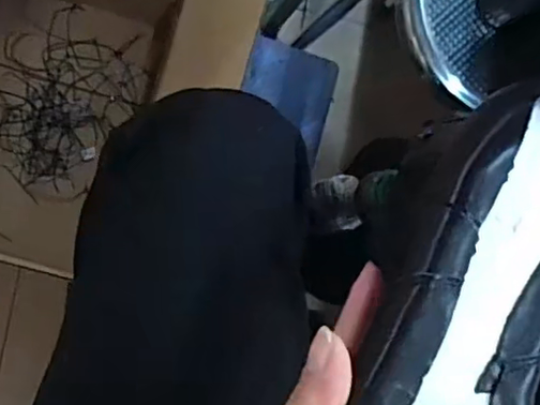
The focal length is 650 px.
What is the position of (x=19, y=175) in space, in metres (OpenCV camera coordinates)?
(-0.414, -0.045, 1.025)

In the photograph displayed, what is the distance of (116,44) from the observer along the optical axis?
107.6 centimetres

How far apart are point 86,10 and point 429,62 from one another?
0.611 metres

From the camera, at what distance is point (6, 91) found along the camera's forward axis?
3.341 feet

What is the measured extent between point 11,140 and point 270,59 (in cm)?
44.5

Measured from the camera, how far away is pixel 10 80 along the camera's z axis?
3.356ft

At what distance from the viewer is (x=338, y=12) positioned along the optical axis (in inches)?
33.25

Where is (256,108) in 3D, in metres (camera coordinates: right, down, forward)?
(-0.011, -0.060, 0.425)

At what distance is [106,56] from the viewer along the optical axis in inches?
42.30

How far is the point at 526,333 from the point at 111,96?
3.032 feet

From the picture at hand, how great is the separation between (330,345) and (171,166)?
0.689 feet

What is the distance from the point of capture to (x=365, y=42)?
1.252 m

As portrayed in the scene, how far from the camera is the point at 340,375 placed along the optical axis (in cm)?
23.9

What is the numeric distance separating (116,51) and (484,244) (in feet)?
3.024

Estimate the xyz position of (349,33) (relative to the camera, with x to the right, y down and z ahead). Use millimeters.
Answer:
(139, -308, 1231)

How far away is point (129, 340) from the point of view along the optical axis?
0.416 m

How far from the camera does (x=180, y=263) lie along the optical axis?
42.6cm

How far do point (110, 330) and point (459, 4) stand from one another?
0.532m
